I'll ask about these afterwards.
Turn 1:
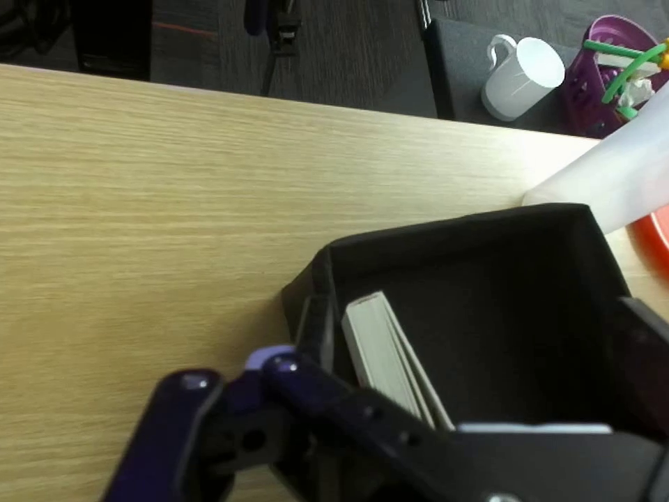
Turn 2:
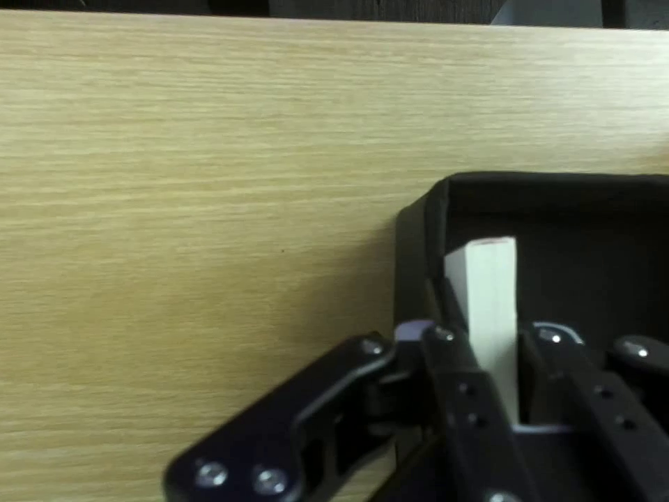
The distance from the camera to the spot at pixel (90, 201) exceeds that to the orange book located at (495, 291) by 94mm.
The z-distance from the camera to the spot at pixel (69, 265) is 227mm.
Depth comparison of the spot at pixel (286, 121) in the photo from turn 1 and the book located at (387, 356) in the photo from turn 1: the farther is the spot at pixel (286, 121) in the photo from turn 1.
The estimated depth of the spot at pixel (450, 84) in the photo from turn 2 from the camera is 244mm.
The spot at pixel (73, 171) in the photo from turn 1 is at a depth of 250mm.
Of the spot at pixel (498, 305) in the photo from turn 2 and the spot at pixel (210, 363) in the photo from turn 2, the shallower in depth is the spot at pixel (498, 305) in the photo from turn 2.
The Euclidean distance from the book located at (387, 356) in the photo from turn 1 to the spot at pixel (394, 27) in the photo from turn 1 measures 1425mm.
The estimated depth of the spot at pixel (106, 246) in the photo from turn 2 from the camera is 228mm.
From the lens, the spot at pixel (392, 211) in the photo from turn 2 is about 238mm away.
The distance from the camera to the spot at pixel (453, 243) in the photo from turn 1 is 267mm.
